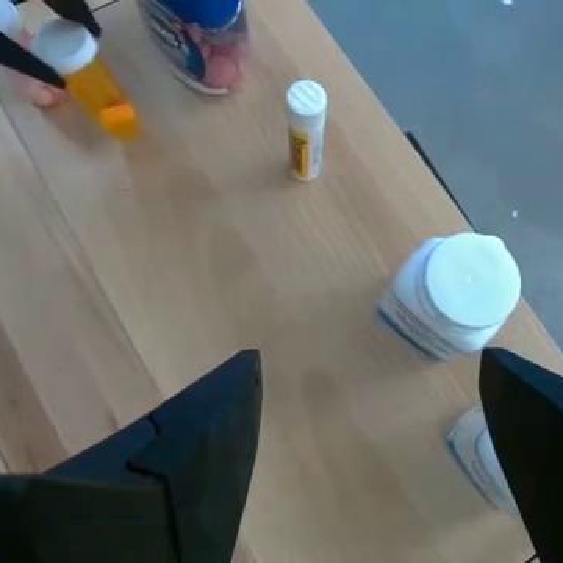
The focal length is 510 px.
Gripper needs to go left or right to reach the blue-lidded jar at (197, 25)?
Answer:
left
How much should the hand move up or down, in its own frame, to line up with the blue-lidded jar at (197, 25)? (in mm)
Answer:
up: 85 mm
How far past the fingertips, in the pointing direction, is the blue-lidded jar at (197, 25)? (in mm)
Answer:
172 mm
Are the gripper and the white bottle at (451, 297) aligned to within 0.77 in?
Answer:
no
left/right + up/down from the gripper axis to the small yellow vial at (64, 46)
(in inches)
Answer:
left: 5.2 in, then up: 3.0 in
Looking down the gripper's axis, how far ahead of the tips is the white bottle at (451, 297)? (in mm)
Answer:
86 mm
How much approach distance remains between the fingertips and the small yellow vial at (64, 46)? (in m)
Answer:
0.157 m
